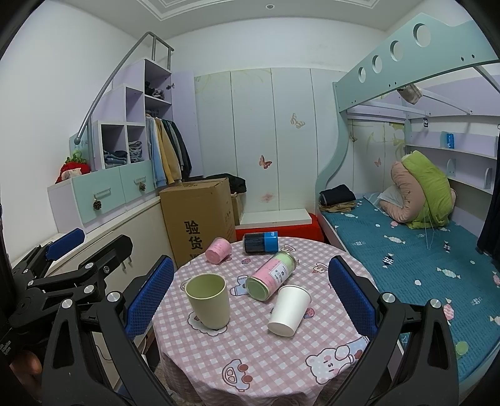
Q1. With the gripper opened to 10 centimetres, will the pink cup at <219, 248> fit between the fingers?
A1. Yes

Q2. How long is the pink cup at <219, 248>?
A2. 9.0 centimetres

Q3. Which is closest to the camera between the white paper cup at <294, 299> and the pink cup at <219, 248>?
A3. The white paper cup

